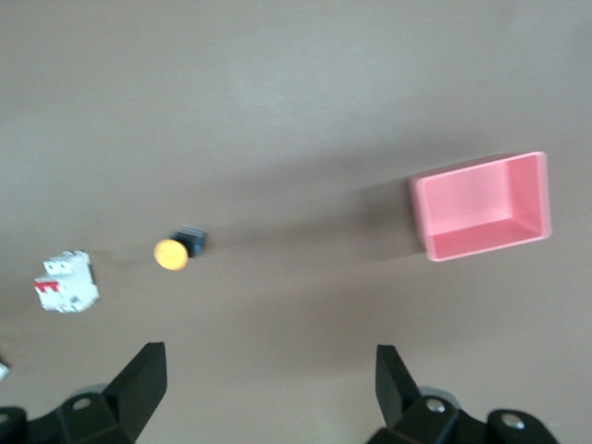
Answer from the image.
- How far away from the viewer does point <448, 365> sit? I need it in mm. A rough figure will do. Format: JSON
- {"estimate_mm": 567}
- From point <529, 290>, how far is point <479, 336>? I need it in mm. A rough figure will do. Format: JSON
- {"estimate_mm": 100}
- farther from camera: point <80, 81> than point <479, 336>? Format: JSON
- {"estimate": false}
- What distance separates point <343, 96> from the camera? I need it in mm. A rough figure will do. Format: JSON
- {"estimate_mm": 465}
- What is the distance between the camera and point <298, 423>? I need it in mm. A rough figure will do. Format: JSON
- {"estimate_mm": 607}
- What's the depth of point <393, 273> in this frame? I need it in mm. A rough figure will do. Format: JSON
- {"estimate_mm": 528}
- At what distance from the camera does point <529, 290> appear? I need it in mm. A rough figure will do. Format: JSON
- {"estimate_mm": 529}
